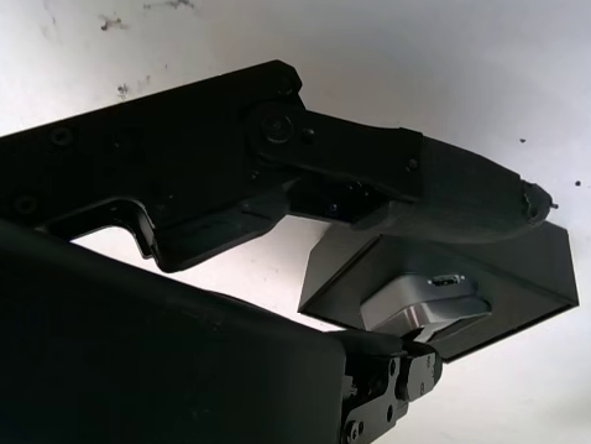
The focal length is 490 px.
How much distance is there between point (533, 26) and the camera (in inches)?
5.24

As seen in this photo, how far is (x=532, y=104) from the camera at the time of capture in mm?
151

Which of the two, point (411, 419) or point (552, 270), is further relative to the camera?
point (411, 419)

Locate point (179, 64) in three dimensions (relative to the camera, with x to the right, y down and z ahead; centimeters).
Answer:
(-4.0, -5.5, 17.0)

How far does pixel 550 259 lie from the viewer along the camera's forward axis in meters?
0.186

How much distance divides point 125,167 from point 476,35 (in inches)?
4.37

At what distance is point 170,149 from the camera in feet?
0.258

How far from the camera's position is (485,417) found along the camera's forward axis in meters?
0.405

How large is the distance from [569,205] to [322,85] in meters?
0.104

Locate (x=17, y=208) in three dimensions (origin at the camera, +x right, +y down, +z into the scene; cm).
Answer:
(-3.9, -0.2, 7.0)

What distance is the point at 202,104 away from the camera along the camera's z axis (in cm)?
8.2

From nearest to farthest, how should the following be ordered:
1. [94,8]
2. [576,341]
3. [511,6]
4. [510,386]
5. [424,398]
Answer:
[511,6]
[94,8]
[576,341]
[510,386]
[424,398]

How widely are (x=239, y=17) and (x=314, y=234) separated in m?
0.113

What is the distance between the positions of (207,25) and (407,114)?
0.073 metres

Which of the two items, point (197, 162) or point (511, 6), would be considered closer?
point (197, 162)

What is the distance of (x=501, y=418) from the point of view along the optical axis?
0.395 meters

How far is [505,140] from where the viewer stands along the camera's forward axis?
0.545 ft

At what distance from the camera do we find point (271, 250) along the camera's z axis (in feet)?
0.847

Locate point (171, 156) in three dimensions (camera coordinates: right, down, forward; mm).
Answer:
(-20, -11, 78)

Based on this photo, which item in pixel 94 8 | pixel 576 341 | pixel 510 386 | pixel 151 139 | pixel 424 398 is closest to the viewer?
pixel 151 139

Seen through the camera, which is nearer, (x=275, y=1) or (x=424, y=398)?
(x=275, y=1)
